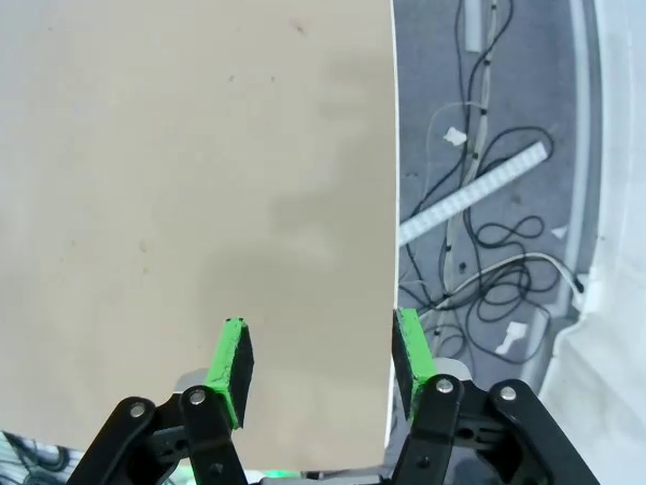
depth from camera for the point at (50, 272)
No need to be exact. 0.33 m
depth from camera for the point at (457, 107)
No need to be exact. 1.04 m
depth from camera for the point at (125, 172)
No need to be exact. 0.29 m
